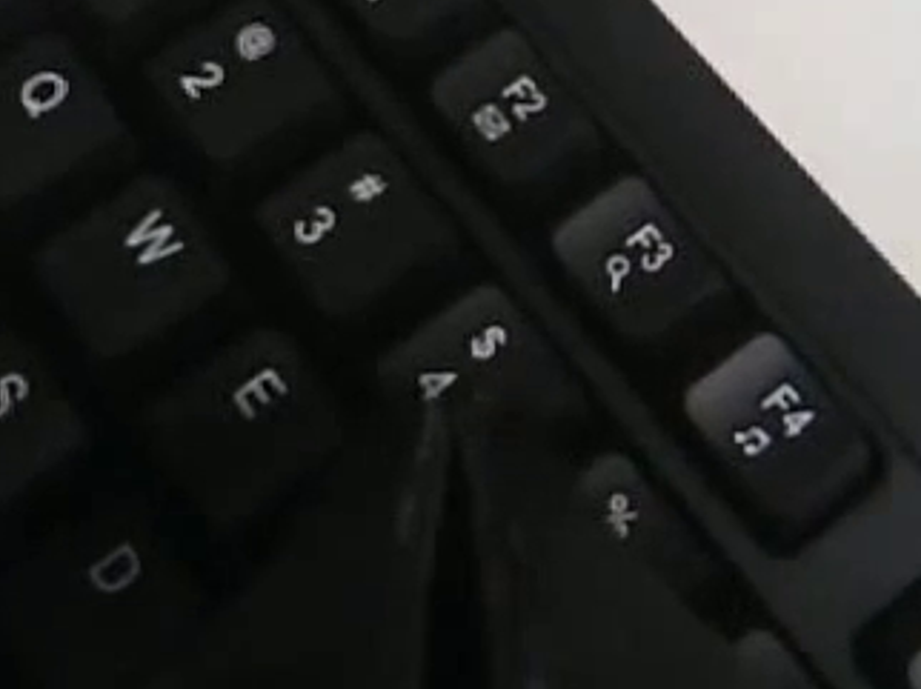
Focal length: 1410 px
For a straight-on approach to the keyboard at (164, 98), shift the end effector 2.8 centimetres to the left and 3.2 centimetres up.
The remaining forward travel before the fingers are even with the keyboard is 3.3 centimetres.
